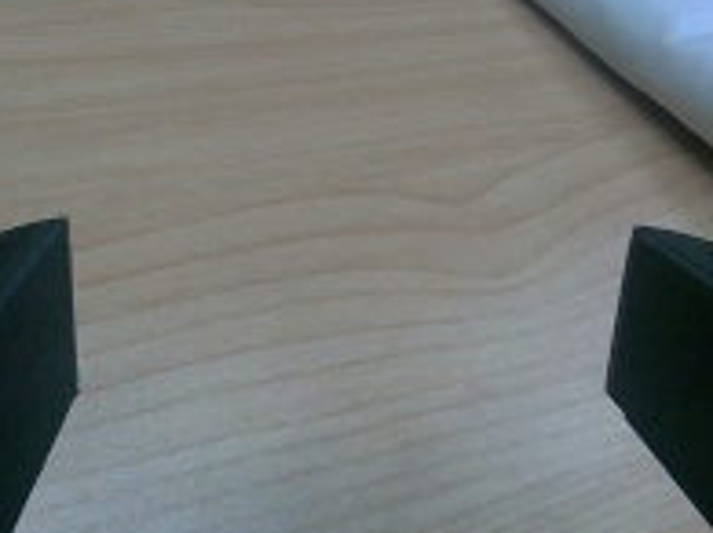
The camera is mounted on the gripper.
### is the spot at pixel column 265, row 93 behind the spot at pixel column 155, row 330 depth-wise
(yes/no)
Yes.

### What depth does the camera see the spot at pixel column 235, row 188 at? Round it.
0.20 m, roughly.

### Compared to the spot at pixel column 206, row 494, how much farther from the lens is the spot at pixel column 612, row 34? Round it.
The gap is 0.10 m.

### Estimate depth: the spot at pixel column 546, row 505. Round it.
Somewhere near 0.15 m.

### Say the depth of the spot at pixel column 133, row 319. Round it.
Its depth is about 0.17 m.

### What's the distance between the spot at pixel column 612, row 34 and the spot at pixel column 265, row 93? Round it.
~0.11 m

